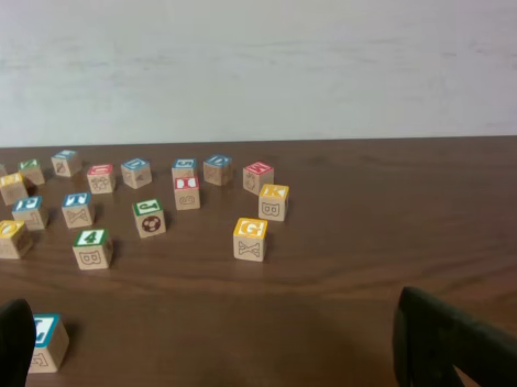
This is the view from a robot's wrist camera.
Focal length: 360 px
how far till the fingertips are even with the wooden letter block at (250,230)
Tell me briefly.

23.1 cm forward.

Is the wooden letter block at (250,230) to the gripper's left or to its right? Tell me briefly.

right

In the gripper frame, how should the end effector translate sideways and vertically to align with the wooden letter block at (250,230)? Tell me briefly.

Move the gripper 4.1 cm right and 10.3 cm down.

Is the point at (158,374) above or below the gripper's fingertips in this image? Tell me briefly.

In the image, the point at (158,374) is below the gripper's fingertips.

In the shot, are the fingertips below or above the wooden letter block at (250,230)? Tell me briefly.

In the shot, the fingertips are below the wooden letter block at (250,230).

